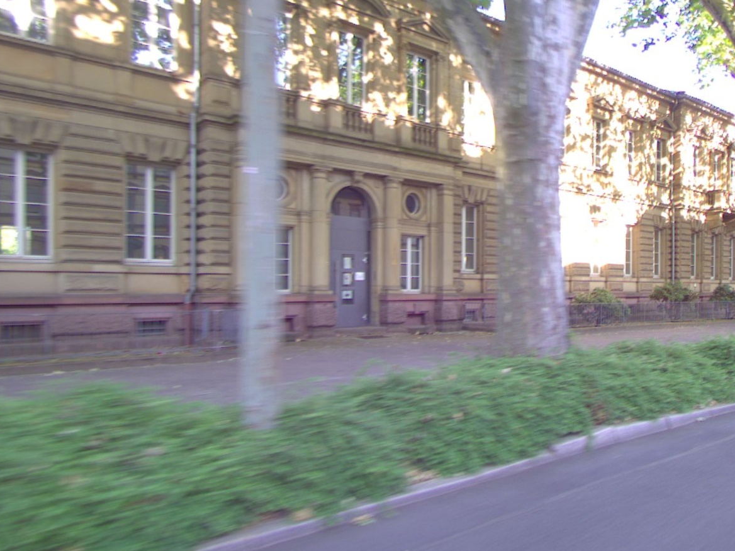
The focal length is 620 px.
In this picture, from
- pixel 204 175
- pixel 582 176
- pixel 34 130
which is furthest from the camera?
pixel 582 176

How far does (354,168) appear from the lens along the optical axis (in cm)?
1724

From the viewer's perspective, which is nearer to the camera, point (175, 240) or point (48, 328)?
point (48, 328)

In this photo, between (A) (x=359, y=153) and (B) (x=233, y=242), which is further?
(A) (x=359, y=153)

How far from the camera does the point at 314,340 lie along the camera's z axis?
15.4 metres

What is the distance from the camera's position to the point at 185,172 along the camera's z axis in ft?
50.9

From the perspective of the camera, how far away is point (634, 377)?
22.2 ft

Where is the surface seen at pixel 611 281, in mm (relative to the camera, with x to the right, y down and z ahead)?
(10347, 250, 25431)

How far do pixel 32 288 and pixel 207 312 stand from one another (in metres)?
3.44

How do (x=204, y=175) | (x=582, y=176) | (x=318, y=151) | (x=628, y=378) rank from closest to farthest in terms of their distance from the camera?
(x=628, y=378)
(x=204, y=175)
(x=318, y=151)
(x=582, y=176)

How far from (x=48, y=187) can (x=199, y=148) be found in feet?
10.5

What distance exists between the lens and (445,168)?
62.1ft

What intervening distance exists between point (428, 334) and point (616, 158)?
14.3m

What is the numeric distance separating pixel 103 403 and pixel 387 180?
37.2 ft

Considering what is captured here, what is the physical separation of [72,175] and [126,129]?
1536mm

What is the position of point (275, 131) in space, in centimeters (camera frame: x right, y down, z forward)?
(-65, -100, 465)

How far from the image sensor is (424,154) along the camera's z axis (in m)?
18.4

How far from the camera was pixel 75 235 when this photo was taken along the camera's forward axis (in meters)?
14.2

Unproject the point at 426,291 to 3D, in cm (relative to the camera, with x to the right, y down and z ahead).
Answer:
(178, 47, 1870)

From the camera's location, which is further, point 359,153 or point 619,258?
point 619,258

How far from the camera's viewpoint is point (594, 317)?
21527 millimetres

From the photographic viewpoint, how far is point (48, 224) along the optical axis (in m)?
14.3

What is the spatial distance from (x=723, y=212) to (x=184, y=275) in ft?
85.0
